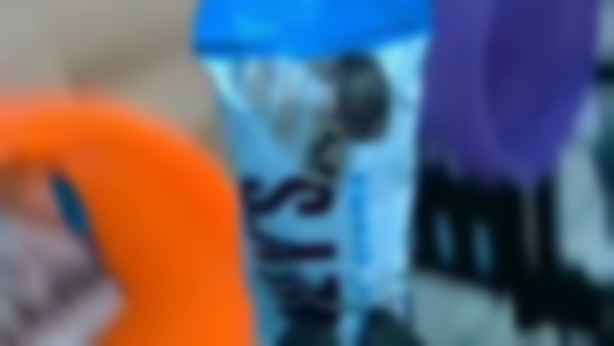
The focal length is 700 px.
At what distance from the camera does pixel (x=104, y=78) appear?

33.7 cm, roughly.

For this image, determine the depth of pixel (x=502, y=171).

It's 40.9 cm away.

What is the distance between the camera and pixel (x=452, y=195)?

I'd say 68.8 cm.

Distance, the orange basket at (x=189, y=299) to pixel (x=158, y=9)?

Estimated: 15.3 cm.

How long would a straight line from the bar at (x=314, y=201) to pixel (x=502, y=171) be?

About 33.0 cm apart.

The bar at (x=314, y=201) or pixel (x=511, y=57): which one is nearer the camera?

It looks like the bar at (x=314, y=201) is nearer.

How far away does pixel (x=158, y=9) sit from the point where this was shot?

About 35.5 cm from the camera.

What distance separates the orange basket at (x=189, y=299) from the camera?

Maybe 28.4 cm.

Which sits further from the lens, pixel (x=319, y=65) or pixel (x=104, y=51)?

My answer is pixel (x=104, y=51).

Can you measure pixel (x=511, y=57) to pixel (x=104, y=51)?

roughly 27.0 cm

